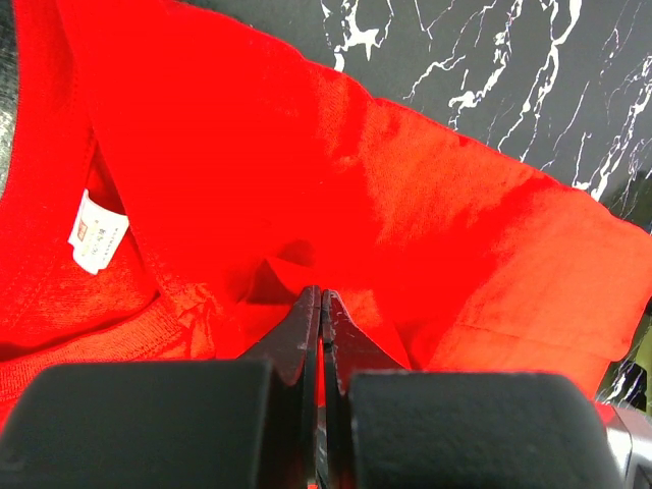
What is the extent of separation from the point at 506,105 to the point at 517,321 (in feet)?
0.618

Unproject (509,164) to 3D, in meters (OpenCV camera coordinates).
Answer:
(0.125, -0.057, 0.271)

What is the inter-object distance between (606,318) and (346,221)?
379 mm

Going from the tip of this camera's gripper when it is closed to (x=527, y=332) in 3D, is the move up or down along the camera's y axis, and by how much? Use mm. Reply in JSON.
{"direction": "down", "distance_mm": 58}

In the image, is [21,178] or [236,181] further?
[236,181]

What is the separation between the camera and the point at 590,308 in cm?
40.6

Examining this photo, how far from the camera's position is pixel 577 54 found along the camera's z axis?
0.273 metres

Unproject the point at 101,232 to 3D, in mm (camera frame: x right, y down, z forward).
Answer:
(-87, -6, 151)

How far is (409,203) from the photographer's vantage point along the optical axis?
0.771 feet

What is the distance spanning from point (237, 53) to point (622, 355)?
0.562 metres

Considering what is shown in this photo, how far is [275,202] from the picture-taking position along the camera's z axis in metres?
0.193

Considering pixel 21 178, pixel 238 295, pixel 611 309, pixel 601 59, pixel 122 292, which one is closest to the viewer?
pixel 21 178

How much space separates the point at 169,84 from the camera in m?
0.150

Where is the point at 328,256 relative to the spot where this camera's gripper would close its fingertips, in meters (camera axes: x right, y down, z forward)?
(0.002, -0.015, 0.074)

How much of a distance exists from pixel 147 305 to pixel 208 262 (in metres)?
0.034

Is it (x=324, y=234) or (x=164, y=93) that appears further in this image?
(x=324, y=234)

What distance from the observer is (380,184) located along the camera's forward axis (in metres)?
0.213

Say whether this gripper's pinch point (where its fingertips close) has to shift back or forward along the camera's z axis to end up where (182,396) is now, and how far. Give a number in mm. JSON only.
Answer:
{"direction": "back", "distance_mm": 117}

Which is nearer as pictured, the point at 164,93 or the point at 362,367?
the point at 362,367

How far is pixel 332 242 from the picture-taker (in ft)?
0.724

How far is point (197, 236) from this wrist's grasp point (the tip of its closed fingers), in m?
0.068

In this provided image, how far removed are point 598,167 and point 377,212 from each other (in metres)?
0.238

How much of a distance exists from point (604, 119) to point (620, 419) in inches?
9.50

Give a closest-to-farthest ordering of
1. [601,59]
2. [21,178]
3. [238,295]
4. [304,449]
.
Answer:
[304,449], [21,178], [238,295], [601,59]

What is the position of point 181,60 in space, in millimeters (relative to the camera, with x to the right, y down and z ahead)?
(-55, -71, 148)

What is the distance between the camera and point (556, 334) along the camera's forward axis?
15.37 inches

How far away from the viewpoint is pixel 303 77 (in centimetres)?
16.8
